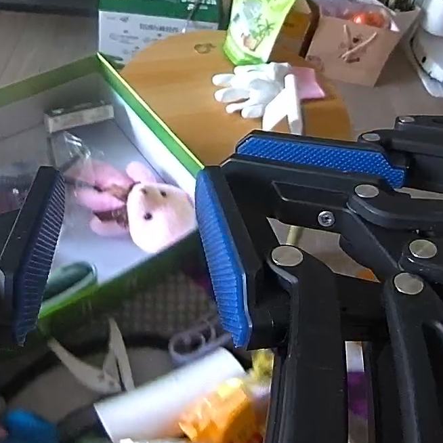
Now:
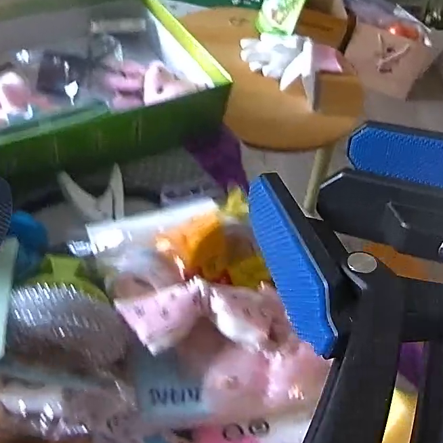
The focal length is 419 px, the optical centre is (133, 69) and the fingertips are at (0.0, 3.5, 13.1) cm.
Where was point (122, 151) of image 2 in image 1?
[116, 300]
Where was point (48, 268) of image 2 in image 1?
out of view
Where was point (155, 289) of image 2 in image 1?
out of view
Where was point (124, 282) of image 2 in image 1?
out of view
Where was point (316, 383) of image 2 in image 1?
out of view
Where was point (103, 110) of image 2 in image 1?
[89, 279]
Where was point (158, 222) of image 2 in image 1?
[178, 400]
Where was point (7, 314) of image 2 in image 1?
out of view
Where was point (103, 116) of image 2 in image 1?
[90, 286]
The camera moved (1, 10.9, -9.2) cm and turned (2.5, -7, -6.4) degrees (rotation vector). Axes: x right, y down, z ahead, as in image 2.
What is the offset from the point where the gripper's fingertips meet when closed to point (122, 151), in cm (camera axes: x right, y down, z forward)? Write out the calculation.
Same point in image 1: (116, 300)
Lens distortion: too large to triangulate
Depth ≈ 35.8 cm
Right of the camera = (x - centre x) · depth / focal length = (122 - 133) · 35.8 / 419 = -0.9 cm
Down from the camera = (y - centre y) · depth / focal length = (151 - 69) · 35.8 / 419 = 7.0 cm
From the fingertips = (right, down, depth) - fingertips = (-0.9, 7.0, 35.8) - (0.0, 3.5, 13.1) = (-0.9, 3.5, 22.7) cm
If I closed now, would that point be between the fingertips? no
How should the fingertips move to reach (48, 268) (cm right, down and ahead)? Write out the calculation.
Same point in image 1: out of view, so can't triangulate
Depth ≈ 23.7 cm
Right of the camera ≈ -5.3 cm
Down from the camera ≈ 12.4 cm
From the fingertips = (right, down, depth) - fingertips = (-5.3, 12.4, 23.7) - (0.0, 3.5, 13.1) = (-5.3, 8.9, 10.6) cm
If I closed now, would that point be between the fingertips? no
